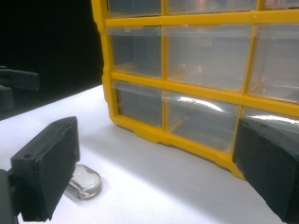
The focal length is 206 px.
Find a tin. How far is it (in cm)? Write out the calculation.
Pixel: (83, 183)
Opposite edges: (79, 198), (92, 169)
Apparent span = sqrt((92 - 79)^2 + (198 - 169)^2) = 32 px
Real span ≈ 4.5 cm
Depth = focal length * real span / apparent span = 206 * 4.5 / 32 = 29.0 cm
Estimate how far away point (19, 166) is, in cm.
6.2
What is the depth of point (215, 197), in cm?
26.6
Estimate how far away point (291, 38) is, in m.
0.197
